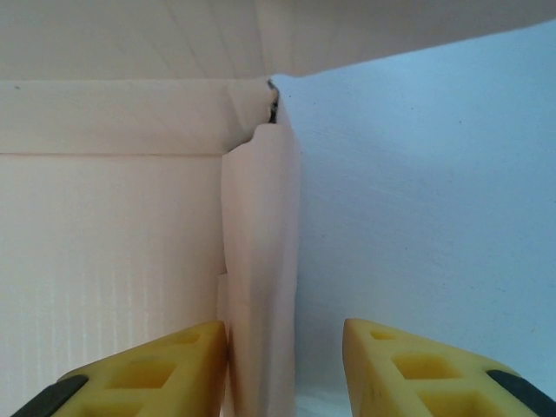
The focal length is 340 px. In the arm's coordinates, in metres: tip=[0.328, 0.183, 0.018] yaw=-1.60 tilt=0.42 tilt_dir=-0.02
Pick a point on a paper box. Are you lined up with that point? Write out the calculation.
Paper box: at (149, 175)
Spot straight below the gripper: (283, 336)
Gap right in the image ≈ -0.036 m
Gap up in the image ≈ 0.044 m
Image right, in the arm's axes = (cos(yaw), sin(yaw)) = (cos(-1.60), sin(-1.60)) = (-0.029, -1.000)
Image up, in the arm's axes = (-sin(yaw), cos(yaw)) = (1.000, -0.029)
Move = gap right * image right + gap up * image up = -0.036 * (-0.029, -1.000) + 0.044 * (1.000, -0.029) = (0.045, 0.035) m
Target = tip + move = (0.328, 0.183) + (0.045, 0.035) = (0.373, 0.218) m
Distance to move = sqrt(0.045^2 + 0.035^2) = 0.057 m
Lined up (within 0.02 m)? 0.057 >= 0.02, so no
